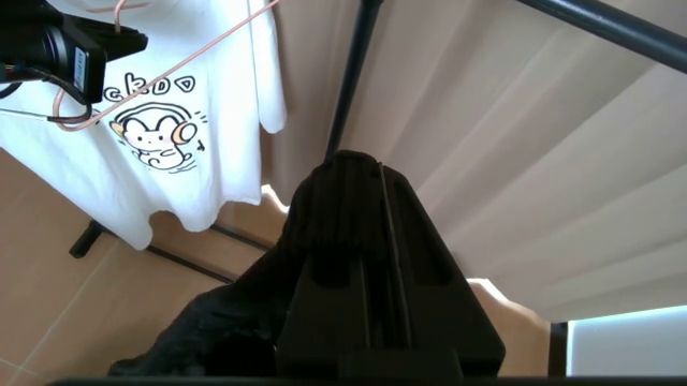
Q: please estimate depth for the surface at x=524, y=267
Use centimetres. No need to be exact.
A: around 112 cm
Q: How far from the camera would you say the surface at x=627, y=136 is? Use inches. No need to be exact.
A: around 23 in
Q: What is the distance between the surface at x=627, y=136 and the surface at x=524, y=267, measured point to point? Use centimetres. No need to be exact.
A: around 65 cm
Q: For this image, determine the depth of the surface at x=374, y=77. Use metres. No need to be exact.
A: around 0.65 m
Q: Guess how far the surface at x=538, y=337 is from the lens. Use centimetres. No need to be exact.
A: around 132 cm
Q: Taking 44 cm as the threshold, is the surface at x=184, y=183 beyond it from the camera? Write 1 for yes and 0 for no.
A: 1
